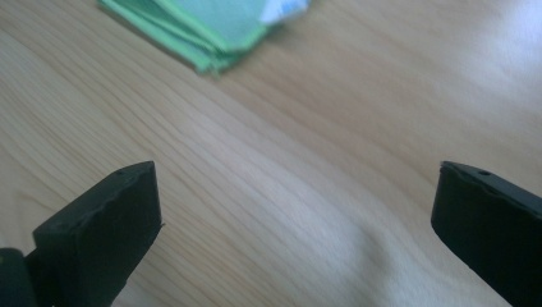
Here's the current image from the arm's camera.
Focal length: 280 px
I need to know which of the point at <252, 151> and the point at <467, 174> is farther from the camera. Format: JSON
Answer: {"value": "point at <252, 151>"}
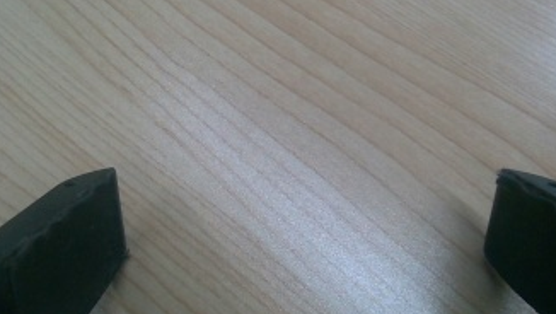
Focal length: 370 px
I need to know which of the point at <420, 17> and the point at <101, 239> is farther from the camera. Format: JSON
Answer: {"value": "point at <420, 17>"}
